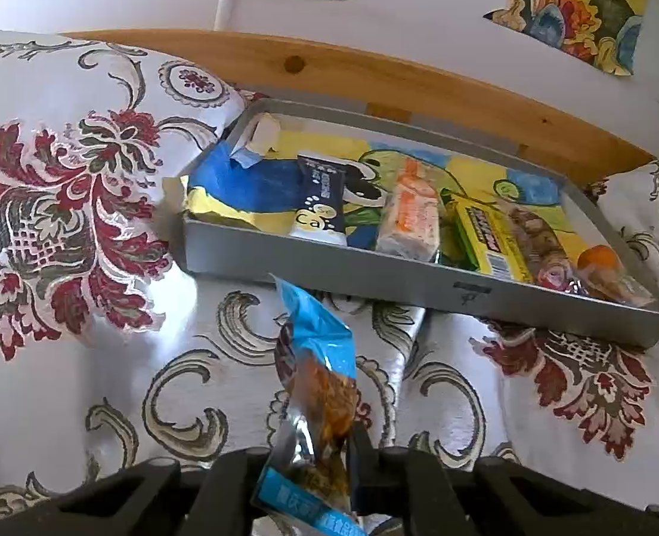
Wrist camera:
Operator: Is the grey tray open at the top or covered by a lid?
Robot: Open at the top
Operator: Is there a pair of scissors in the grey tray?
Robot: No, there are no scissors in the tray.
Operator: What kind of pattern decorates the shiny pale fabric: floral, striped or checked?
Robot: Floral
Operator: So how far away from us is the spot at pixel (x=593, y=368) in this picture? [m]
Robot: 0.24 meters
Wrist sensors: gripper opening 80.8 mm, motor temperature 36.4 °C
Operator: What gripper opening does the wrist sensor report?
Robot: The gripper opening is reported as 80.8 mm.
